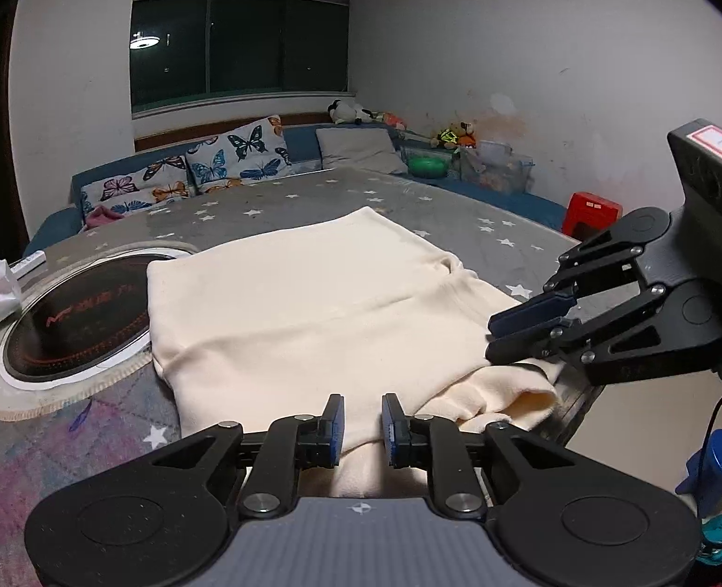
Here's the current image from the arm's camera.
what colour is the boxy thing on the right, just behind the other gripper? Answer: It's red.
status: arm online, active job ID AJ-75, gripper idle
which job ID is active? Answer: The active job ID is AJ-75.
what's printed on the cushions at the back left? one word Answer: Butterflies
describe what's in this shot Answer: A cream piece of fabric lies partly folded on a table between two black grippers, with a blue sofa and cushions behind it.
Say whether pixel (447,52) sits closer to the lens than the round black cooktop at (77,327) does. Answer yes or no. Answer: no
